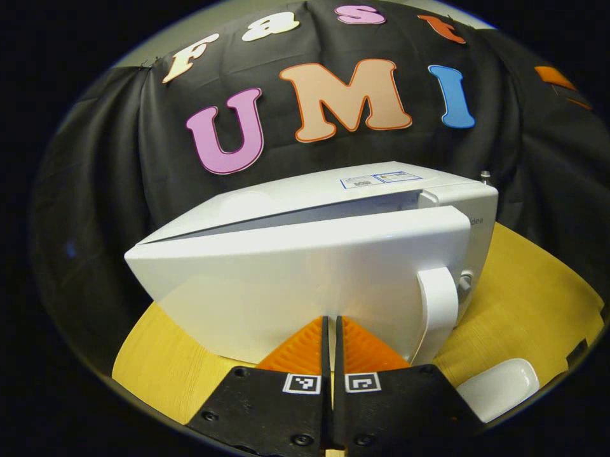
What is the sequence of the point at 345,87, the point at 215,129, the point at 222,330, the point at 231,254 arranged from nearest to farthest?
1. the point at 231,254
2. the point at 222,330
3. the point at 345,87
4. the point at 215,129

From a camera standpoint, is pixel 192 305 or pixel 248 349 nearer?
pixel 192 305

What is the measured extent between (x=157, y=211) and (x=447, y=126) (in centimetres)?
115.7

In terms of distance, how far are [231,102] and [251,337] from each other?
706 mm

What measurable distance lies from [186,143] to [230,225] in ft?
2.23

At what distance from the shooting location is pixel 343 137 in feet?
1.77

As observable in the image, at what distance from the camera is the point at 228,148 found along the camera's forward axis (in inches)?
23.59

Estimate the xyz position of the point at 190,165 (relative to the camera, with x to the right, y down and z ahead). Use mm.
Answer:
(-430, -262, 633)

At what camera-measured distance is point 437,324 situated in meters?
0.09

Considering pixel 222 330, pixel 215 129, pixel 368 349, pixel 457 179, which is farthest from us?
pixel 215 129

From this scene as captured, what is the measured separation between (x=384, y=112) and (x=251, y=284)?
2.053ft

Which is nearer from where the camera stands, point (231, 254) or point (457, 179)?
point (231, 254)

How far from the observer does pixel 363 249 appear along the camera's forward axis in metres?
0.11

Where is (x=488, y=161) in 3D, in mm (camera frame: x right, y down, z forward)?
(662, -293, 476)

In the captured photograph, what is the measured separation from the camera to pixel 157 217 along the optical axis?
0.70 meters

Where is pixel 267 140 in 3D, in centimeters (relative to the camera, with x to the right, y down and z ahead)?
(-12.4, -30.8, 56.9)

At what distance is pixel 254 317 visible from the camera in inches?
6.09

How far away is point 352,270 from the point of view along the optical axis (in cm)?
11.5

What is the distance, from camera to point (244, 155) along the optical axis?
602mm

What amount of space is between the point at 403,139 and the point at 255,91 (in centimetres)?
50.1

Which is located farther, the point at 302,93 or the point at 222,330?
the point at 302,93

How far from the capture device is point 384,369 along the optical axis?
0.232 feet

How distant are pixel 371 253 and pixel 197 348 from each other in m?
0.41
